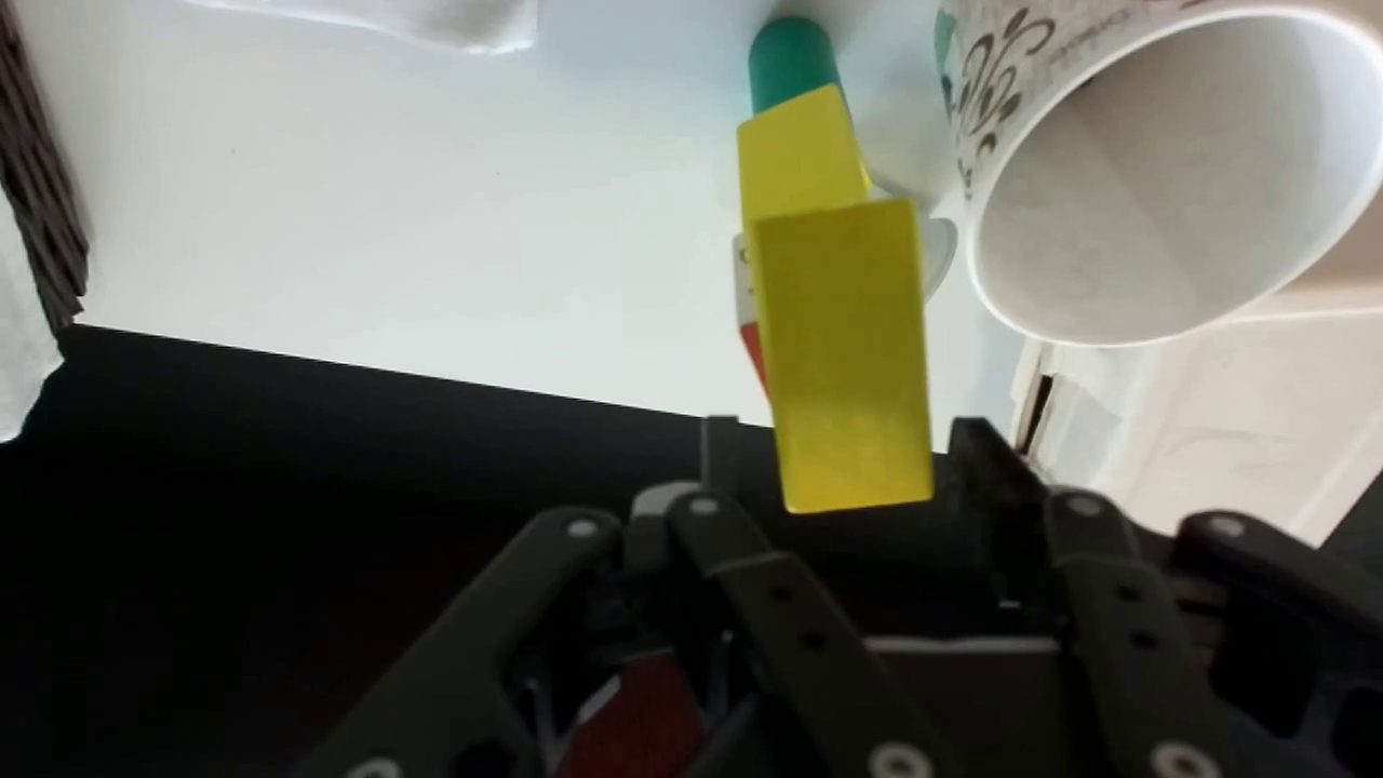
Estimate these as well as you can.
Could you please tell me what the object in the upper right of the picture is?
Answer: It is a white cup with a dark leafy pattern on its outside.
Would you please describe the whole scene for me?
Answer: A dark gripper reaches in from the bottom of the view, with a yellow rectangular block in front of its jaws. Beyond it is a white surface holding a few items, including a patterned white cup and a green rounded object. The area below the edge of the white surface is mostly dark.
Set the gripper width for the yellow block seen at (848, 357): how wide is it?
Answer: 0.029 m.
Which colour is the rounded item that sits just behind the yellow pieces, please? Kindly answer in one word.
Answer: Green
How far into the scene is the yellow block seen at (848, 357), counting from the camera?
Answer: 0.145 m.
